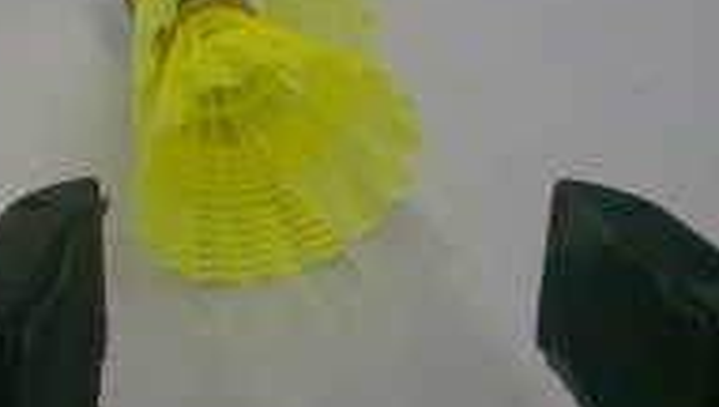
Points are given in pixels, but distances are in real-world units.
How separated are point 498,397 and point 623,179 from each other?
0.081 meters

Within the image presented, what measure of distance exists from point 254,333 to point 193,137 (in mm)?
51

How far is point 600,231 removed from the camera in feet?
0.301

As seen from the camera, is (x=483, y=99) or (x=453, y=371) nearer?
(x=453, y=371)

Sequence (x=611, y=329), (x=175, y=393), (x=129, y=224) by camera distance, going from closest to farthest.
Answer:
(x=611, y=329)
(x=175, y=393)
(x=129, y=224)

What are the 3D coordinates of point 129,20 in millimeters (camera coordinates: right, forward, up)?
(-68, 235, 54)

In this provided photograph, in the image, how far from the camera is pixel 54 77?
0.217m

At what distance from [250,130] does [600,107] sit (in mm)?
110

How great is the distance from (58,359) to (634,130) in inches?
8.27

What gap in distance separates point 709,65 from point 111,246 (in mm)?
198

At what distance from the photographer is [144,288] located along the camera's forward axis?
0.614 feet

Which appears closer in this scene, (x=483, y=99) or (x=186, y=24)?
(x=186, y=24)

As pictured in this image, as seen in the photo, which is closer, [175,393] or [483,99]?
[175,393]

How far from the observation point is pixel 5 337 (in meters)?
0.065

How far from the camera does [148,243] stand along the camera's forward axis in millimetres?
178

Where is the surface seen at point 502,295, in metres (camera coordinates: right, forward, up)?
(0.034, 0.208, -0.023)

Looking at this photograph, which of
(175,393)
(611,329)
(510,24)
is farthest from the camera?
(510,24)

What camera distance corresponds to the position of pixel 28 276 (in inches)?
2.90

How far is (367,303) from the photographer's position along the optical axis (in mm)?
198

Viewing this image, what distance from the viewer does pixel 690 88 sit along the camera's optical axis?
26.8 cm

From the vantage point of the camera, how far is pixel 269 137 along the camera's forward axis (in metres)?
0.207

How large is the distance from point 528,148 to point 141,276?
0.115 meters

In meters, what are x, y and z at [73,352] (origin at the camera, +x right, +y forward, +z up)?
(-0.029, 0.080, -0.015)
